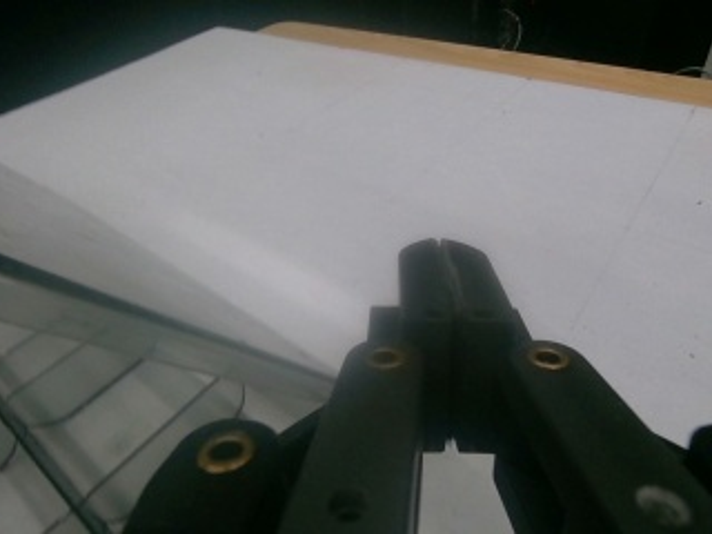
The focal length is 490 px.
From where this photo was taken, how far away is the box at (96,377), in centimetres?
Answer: around 21.3 cm
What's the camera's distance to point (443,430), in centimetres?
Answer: around 8.0 cm
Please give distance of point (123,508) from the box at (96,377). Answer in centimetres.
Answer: around 6.5 cm
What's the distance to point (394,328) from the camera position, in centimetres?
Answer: around 8.5 cm
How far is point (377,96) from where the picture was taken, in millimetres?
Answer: around 385 mm
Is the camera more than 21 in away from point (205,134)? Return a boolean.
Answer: false
